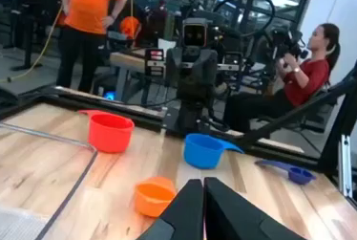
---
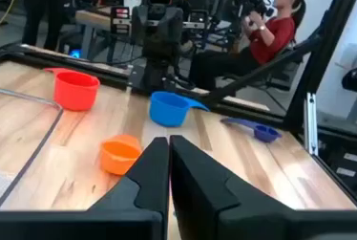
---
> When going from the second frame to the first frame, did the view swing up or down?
up
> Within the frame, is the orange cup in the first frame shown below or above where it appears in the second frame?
below
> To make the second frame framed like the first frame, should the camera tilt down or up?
up
